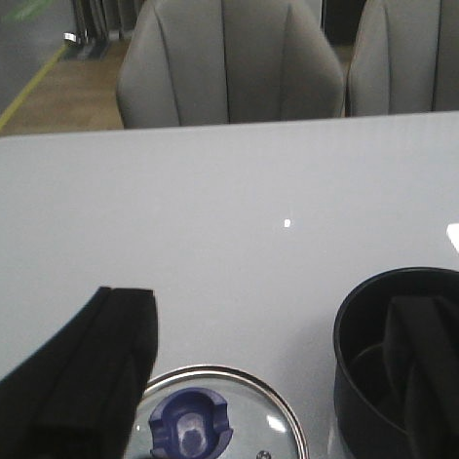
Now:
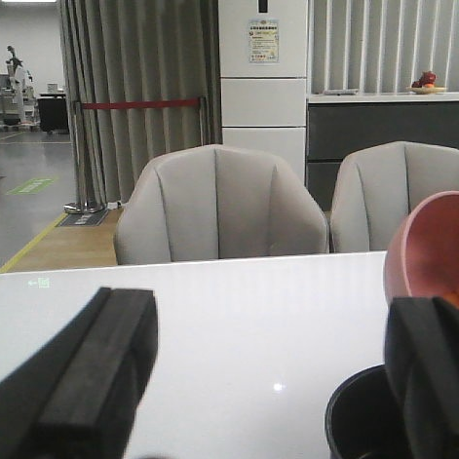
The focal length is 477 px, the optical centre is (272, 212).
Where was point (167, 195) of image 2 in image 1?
[169, 42]
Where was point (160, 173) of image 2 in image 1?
[160, 15]
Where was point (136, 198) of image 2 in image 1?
[136, 44]
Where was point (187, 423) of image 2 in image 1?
[199, 306]
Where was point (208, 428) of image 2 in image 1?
[219, 312]
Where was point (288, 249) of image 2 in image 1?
[302, 106]
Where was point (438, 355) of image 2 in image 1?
on the gripper
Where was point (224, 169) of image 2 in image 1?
[232, 8]
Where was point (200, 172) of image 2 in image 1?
[204, 15]
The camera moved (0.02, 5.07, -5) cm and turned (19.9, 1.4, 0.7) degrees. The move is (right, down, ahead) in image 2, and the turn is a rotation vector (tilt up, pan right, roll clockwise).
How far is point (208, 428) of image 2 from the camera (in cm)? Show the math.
Match in image 1: (219, 312)
Lens distortion: small
Corrected for the turn = (219, 312) rotated by (-19.9, -1.4, -0.7) degrees = (201, 509)
Shift in y = 509 - 428 = 81 px
Pixels from centre = 509 - 212 = 297 px
Depth = (focal length * move down - pixels from centre * move ahead) / shift = (477 * 5.07 - 297 * (-5)) / 81 = (2418.39 - (-1485)) / 81 = 3903.39 / 81 = 48.2 cm
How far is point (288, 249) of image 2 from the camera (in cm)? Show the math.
Match in image 1: (302, 106)
Lens distortion: small
Corrected for the turn = (302, 106) rotated by (-19.9, -1.4, -0.7) degrees = (290, 273)
Shift in y = 273 - 249 = 24 px
Pixels from centre = 273 - 212 = 61 px
Depth = (focal length * move down - pixels from centre * move ahead) / shift = (477 * 5.07 - 61 * (-5)) / 24 = (2418.39 - (-305)) / 24 = 2723.39 / 24 = 113.5 cm
